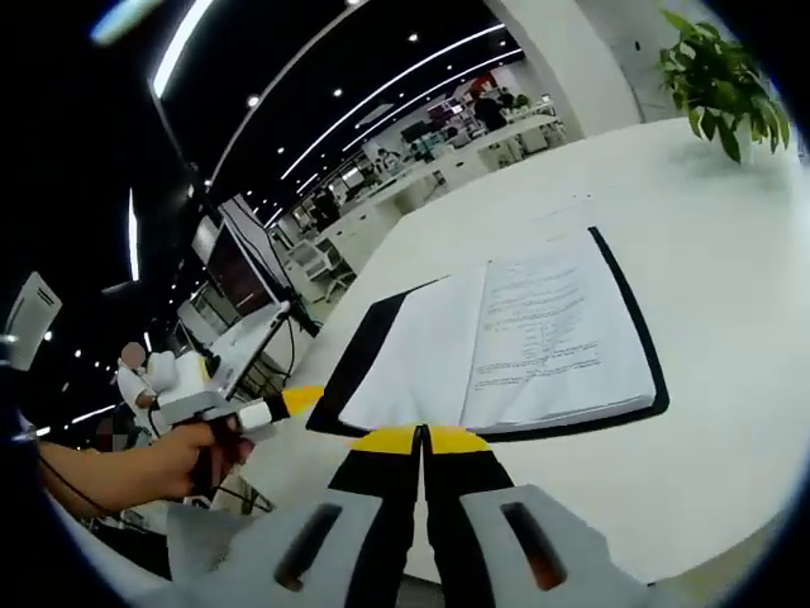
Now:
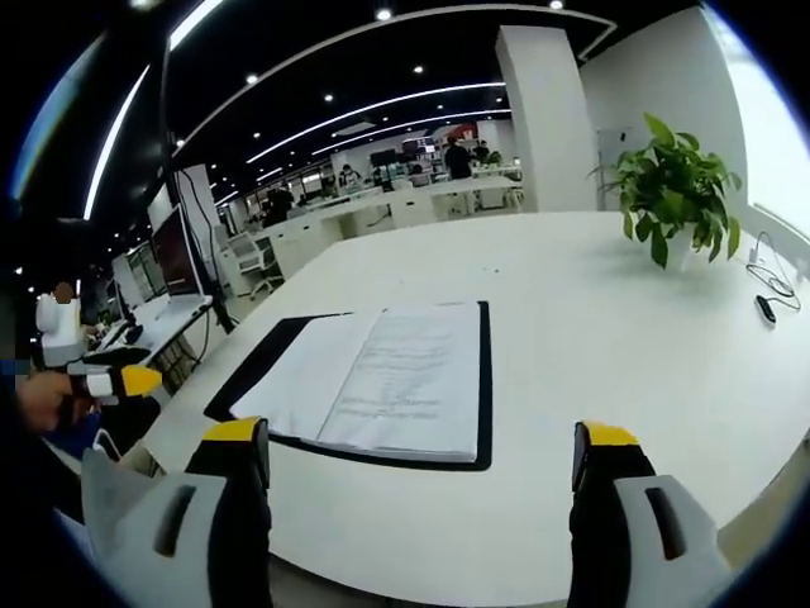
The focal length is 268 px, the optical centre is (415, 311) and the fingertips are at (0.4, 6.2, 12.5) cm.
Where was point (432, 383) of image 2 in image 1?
[578, 324]
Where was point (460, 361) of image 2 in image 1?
[599, 292]
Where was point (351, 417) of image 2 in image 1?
[497, 388]
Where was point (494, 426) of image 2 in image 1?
[659, 359]
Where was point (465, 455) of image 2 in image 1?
[644, 399]
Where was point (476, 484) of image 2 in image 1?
[664, 429]
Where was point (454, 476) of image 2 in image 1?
[637, 427]
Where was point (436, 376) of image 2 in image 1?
[579, 316]
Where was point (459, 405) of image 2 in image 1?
[619, 341]
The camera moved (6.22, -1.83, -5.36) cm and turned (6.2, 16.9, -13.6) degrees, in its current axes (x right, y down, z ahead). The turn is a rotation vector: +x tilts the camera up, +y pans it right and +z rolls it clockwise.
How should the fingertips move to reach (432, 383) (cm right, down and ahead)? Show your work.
In image 1: (578, 324)
Lens distortion: too large to triangulate
Depth ≈ 32.5 cm
Right of the camera ≈ 2.0 cm
Down from the camera ≈ 9.0 cm
Offset = (right, down, depth) - fingertips = (2.0, 9.0, 32.5) - (0.4, 6.2, 12.5) = (1.6, 2.8, 20.0) cm
Would closing now pinch that exact spot? no
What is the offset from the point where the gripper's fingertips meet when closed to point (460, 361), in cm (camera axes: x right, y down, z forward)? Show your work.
In image 1: (599, 292)
Lens distortion: too large to triangulate
Depth ≈ 34.8 cm
Right of the camera ≈ 5.9 cm
Down from the camera ≈ 6.7 cm
Offset = (right, down, depth) - fingertips = (5.9, 6.7, 34.8) - (0.4, 6.2, 12.5) = (5.5, 0.5, 22.3) cm
Would closing now pinch that exact spot? no
